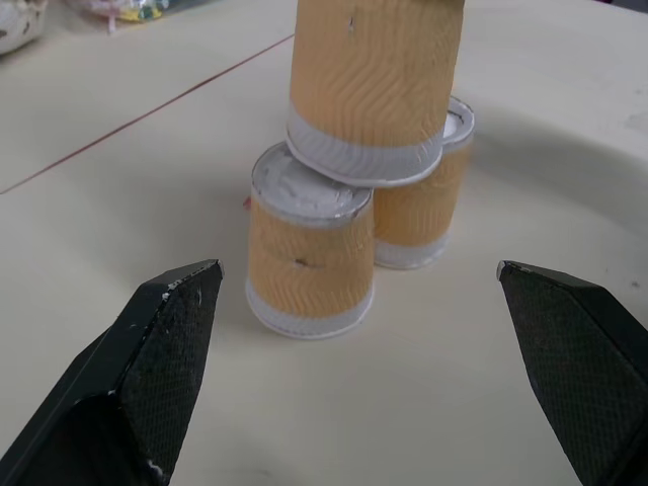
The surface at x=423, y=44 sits 13.4 cm from the camera.
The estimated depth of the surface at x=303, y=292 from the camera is 18.3 cm.
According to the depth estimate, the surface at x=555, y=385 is 7.7 cm from the camera.
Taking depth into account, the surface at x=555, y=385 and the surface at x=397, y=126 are 10.5 cm apart.
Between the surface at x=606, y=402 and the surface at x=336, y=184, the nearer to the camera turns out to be the surface at x=606, y=402.
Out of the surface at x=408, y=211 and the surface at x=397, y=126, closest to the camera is the surface at x=397, y=126.
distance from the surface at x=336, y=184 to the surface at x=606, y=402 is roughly 12.5 cm
